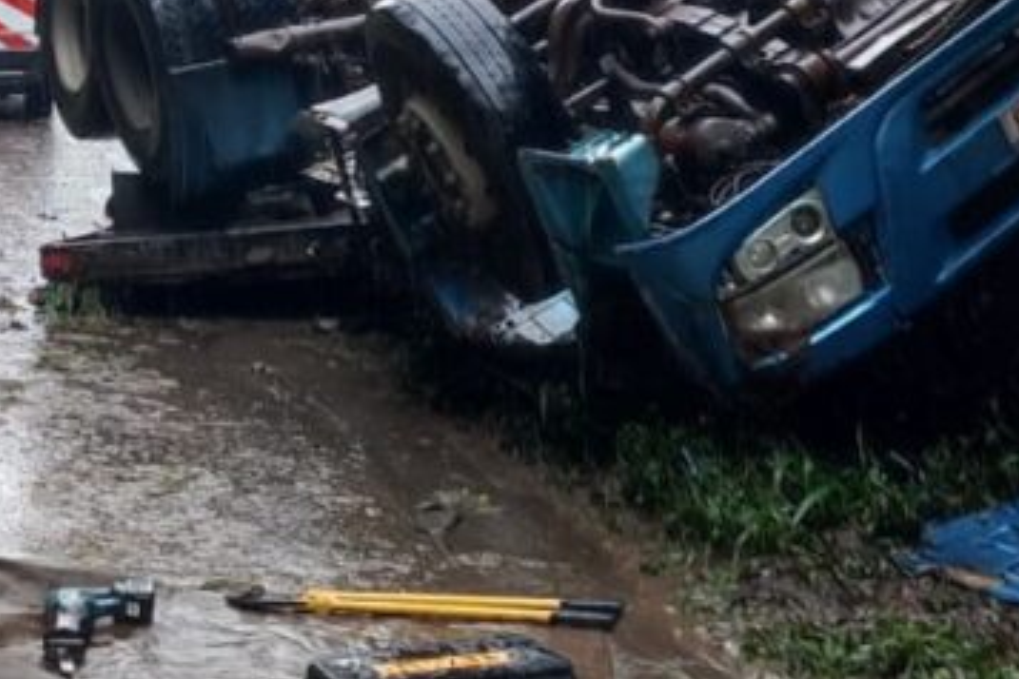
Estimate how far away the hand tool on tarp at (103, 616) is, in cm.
543.0
